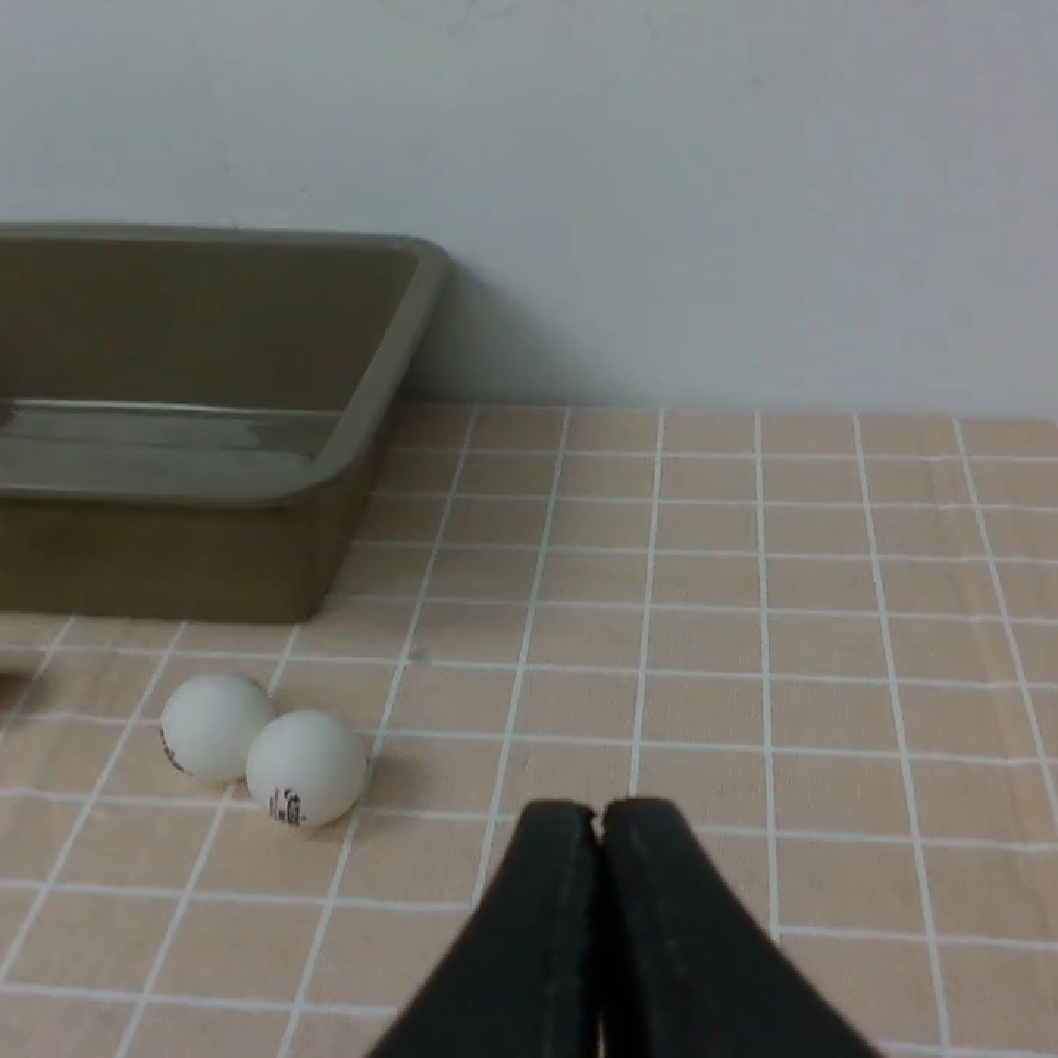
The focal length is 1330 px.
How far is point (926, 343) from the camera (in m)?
0.637
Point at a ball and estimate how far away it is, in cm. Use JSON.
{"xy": [307, 761], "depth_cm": 44.3}
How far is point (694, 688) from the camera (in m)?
0.510
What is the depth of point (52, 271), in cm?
65.6
